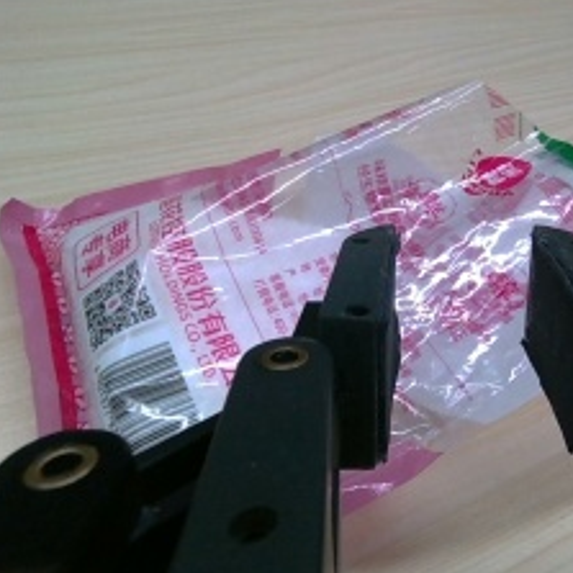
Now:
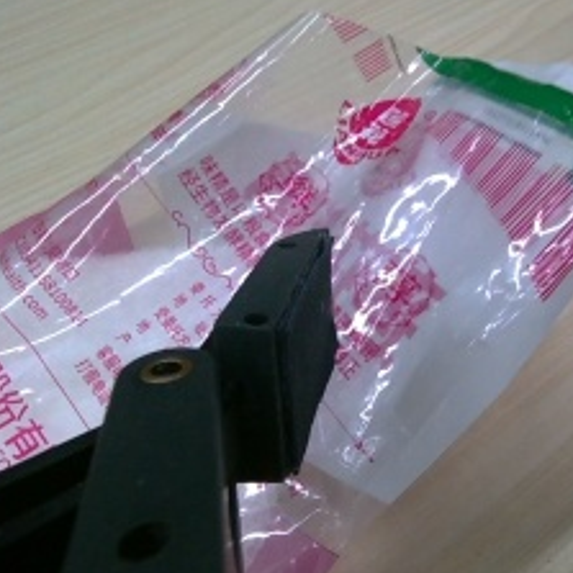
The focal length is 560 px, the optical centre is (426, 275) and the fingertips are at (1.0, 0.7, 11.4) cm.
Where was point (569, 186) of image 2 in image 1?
out of view
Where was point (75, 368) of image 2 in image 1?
[253, 283]
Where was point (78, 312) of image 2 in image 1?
[262, 244]
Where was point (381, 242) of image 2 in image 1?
[487, 254]
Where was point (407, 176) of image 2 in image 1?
[509, 214]
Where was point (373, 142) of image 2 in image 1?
[493, 184]
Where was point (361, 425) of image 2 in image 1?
[464, 373]
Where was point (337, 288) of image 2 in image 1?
[453, 278]
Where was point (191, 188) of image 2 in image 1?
[362, 179]
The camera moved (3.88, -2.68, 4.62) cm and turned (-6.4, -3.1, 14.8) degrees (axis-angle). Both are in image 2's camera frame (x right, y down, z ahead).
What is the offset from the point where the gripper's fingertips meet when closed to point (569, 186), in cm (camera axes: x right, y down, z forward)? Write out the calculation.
In image 1: out of view, so can't triangulate
Depth ≈ 12.7 cm
Right of the camera = (x − centre x) × depth / focal length = (569 − 426) × 12.7 / 560 = 3.2 cm
Down from the camera = (y − centre y) × depth / focal length = (186 − 275) × 12.7 / 560 = -2.0 cm
From the fingertips = (right, down, depth) − fingertips = (3.2, -2.0, 12.7) − (1.0, 0.7, 11.4) = (2.2, -2.7, 1.3) cm
Between the fingers? no
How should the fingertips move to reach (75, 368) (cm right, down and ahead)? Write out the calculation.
In image 1: (253, 283)
Lens distortion: small
Without the rotation = (253, 283) rotated by (6.4, 3.1, -14.8) degrees = (285, 261)
Parallax in x = 285 − 75 = 210 px
Pixels from centre = 285 − 426 = -141 px
Depth = (focal length × move right − pixels from centre × move ahead) / parallax = (560 × 3.88 − (-141) × 4.62) / 210 = (2172.8 − (-651.42)) / 210 = 2824.22 / 210 = 13.4 cm
Right of the camera = (x − centre x) × depth / focal length = (75 − 426) × 13.4 / 560 = -8.4 cm
Down from the camera = (y − centre y) × depth / focal length = (368 − 275) × 13.4 / 560 = 2.2 cm
From the fingertips = (right, down, depth) − fingertips = (-8.4, 2.2, 13.4) − (1.0, 0.7, 11.4) = (-9.4, 1.5, 2.0) cm
Between the fingers? no
